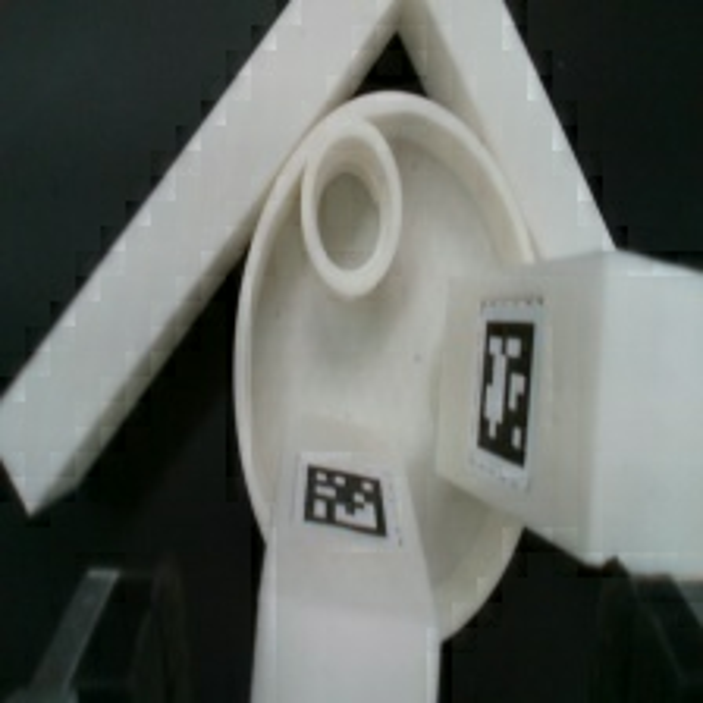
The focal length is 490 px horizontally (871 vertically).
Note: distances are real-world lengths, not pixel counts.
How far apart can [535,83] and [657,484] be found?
0.291ft

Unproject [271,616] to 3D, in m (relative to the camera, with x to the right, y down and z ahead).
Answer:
(-0.016, 0.029, 0.093)

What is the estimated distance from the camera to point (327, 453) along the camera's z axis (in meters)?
0.144

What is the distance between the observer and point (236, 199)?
0.504ft

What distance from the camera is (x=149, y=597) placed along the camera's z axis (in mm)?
74

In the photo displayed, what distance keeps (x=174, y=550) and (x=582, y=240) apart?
0.507 ft

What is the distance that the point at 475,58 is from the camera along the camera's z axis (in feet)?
0.531

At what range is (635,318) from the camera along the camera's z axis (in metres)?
0.101

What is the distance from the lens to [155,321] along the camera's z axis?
0.151 metres

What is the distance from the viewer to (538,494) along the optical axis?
114 mm

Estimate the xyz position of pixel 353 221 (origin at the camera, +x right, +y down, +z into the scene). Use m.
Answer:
(-0.001, -0.026, 0.181)

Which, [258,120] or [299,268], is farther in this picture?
[299,268]

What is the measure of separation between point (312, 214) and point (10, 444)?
9.6 cm

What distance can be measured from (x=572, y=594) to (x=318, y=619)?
0.140m

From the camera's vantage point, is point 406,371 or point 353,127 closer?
point 353,127

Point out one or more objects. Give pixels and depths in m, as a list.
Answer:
- seat (284,346): 0.176 m

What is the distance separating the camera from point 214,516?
18.1 cm

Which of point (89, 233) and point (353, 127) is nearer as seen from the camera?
point (353, 127)
